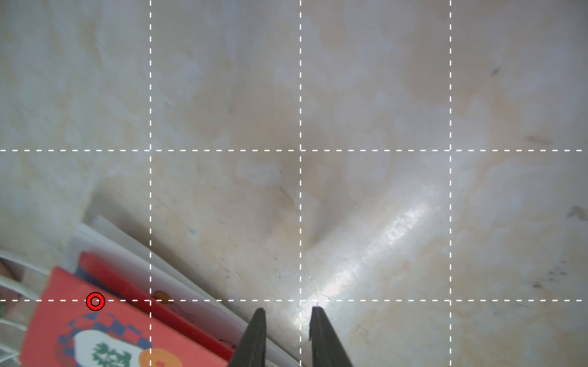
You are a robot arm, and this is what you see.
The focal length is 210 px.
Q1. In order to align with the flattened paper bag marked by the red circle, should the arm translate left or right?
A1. left

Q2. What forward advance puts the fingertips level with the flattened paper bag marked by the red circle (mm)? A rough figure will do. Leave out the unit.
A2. 8

